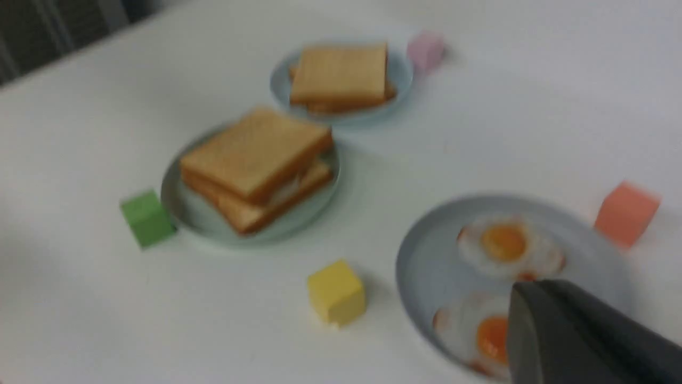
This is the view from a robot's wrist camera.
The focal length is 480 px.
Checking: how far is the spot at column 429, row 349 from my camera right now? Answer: The spot at column 429, row 349 has a depth from the camera of 37.0 cm.
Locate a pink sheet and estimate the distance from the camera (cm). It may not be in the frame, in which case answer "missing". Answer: missing
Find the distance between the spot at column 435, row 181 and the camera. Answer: Along the camera's viewing axis, the spot at column 435, row 181 is 50.8 cm out.
